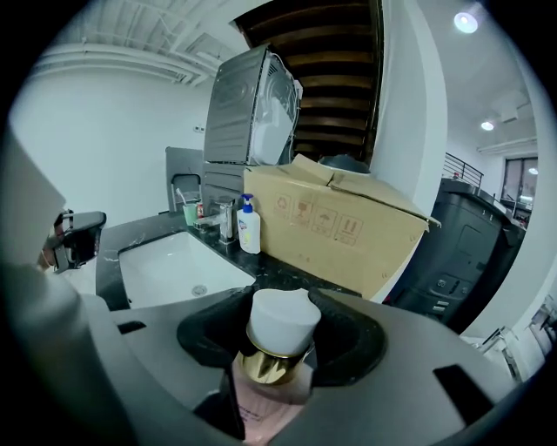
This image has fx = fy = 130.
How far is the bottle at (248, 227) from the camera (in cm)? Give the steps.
Physical size ≈ 19.8 cm
Edges: (248, 193), (248, 252)
Size in pixels = 252 - 193 = 59 px
Depth = focal length · physical size / size in pixels = 130 · 19.8 / 59 = 43.6 cm
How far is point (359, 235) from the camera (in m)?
0.275
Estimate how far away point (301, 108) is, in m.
1.431
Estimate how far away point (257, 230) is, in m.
0.418
